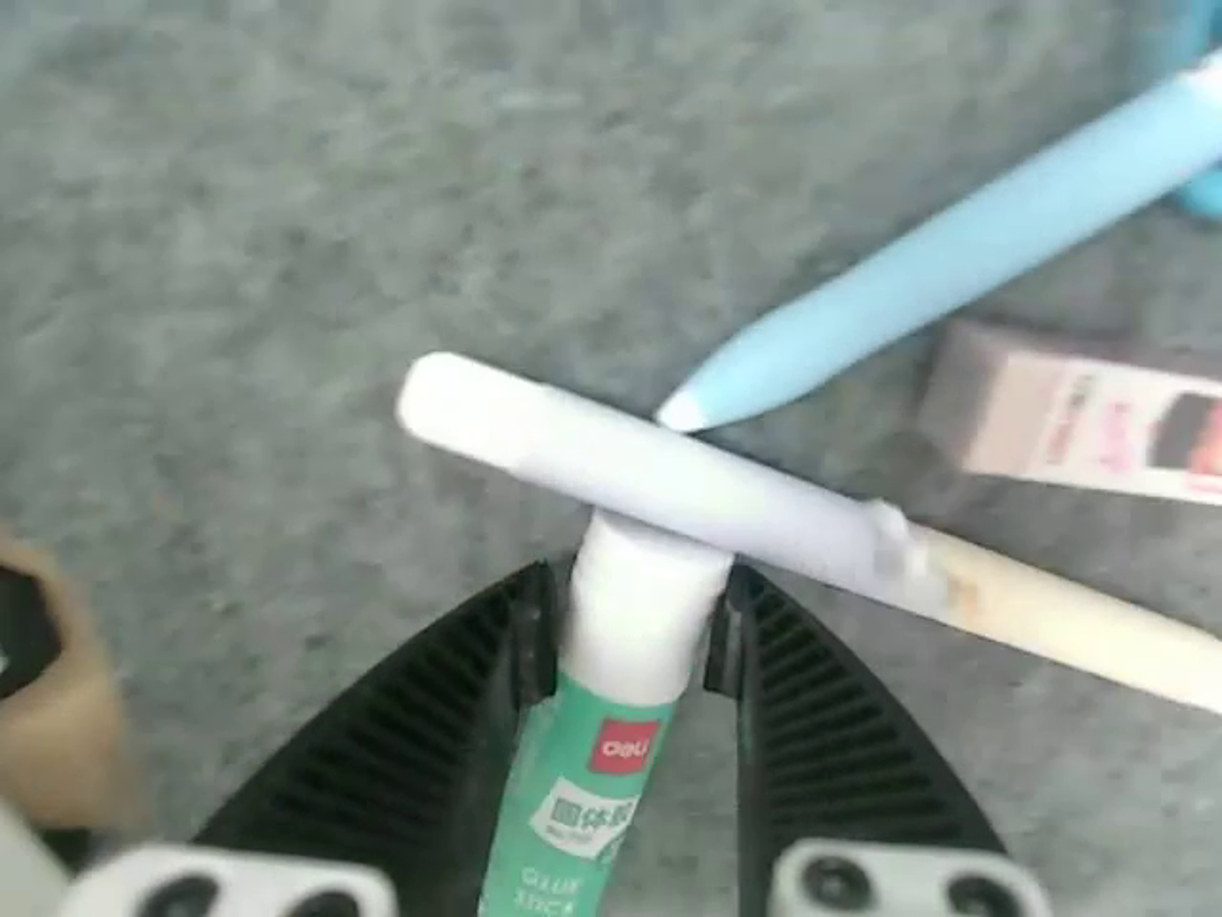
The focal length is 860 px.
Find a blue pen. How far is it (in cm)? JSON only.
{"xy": [1117, 163], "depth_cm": 10.0}
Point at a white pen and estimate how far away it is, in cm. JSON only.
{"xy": [579, 447], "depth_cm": 11.4}
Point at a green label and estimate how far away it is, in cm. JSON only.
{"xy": [587, 749], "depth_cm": 12.4}
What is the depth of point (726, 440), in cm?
12.1
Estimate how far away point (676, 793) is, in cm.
14.7
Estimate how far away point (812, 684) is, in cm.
10.4
